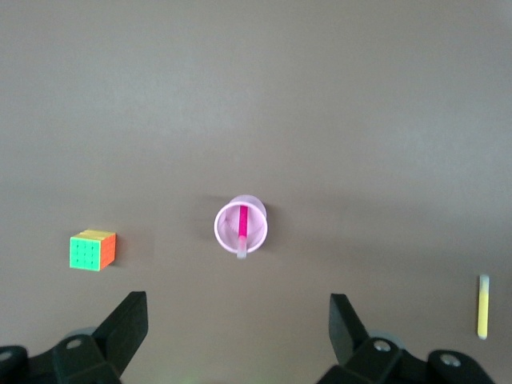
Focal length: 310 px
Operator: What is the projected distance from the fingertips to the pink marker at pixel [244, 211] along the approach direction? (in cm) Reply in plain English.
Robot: 41.5 centimetres ahead.
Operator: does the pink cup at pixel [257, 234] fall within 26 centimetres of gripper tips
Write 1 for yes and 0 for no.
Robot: 0
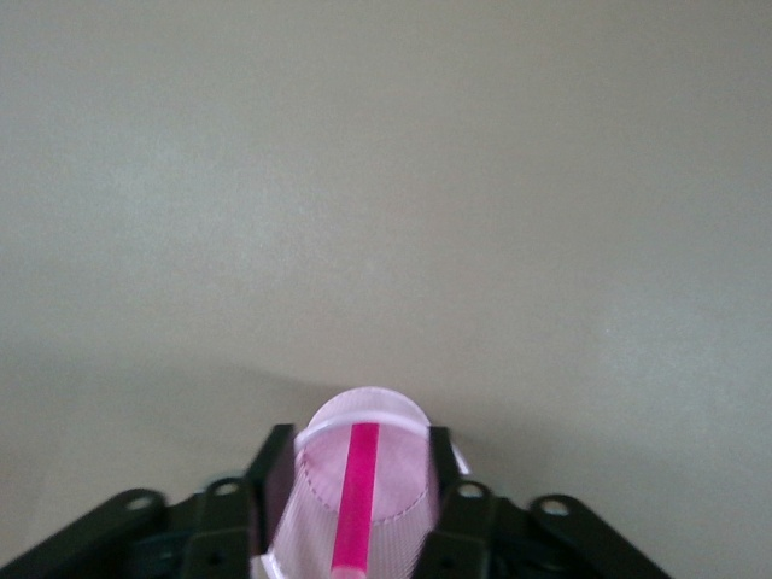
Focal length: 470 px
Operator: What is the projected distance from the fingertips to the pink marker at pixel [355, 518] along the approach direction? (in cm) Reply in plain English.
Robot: 2.6 centimetres ahead.
